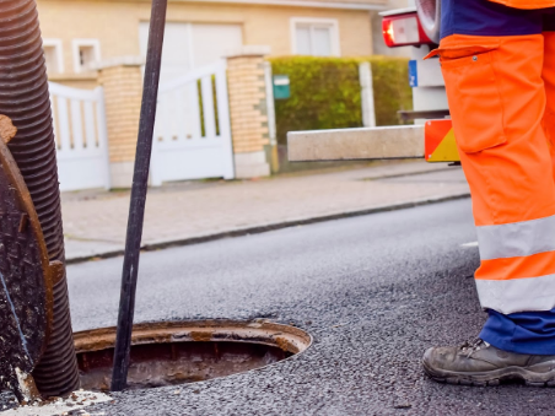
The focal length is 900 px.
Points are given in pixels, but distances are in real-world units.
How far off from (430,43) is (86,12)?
46.1ft

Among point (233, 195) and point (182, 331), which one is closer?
point (182, 331)

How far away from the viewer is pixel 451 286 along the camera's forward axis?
13.2ft

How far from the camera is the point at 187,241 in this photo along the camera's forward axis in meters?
7.46

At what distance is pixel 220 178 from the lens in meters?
13.4

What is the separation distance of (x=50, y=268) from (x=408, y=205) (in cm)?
692

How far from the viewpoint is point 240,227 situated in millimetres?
7835

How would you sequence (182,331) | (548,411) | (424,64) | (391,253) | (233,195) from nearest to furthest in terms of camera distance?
(548,411) < (182,331) < (424,64) < (391,253) < (233,195)

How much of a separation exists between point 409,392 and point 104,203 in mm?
9234

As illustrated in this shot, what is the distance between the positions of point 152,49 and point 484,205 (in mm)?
1063

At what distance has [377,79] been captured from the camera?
15384 mm

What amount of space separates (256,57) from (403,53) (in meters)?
10.2

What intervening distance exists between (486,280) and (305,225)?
226 inches

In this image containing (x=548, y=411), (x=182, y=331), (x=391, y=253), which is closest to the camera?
(x=548, y=411)

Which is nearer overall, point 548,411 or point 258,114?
point 548,411

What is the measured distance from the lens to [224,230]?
7.78 m

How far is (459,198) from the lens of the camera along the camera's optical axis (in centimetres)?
929

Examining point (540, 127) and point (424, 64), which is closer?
point (540, 127)

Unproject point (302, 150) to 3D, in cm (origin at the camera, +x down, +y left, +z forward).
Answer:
(-29, -13, 452)

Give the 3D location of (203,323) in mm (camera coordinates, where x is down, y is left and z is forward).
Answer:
(484, 311, 3774)

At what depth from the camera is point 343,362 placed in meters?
2.78

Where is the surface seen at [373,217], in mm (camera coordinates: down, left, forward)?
(90, -880, 8184)

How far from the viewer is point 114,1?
17850 millimetres
